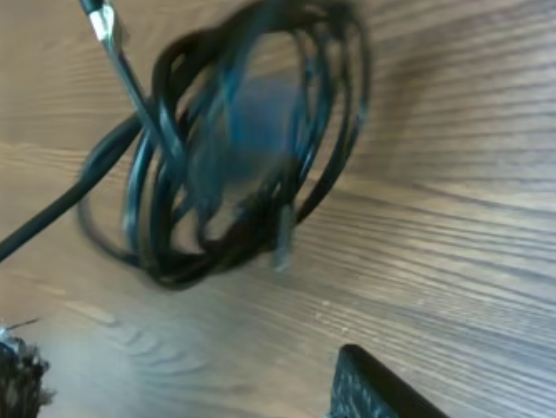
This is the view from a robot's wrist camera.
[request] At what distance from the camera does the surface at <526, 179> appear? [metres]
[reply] Maybe 0.284m.
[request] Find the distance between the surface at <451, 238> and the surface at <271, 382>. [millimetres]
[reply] Around 173mm.
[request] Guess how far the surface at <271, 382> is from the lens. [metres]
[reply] Estimated at 0.402m.
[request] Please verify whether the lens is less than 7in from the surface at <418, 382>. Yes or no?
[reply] no
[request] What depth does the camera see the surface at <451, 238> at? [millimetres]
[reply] Roughly 310mm.
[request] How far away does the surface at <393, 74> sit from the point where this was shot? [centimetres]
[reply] 32.2cm, roughly.
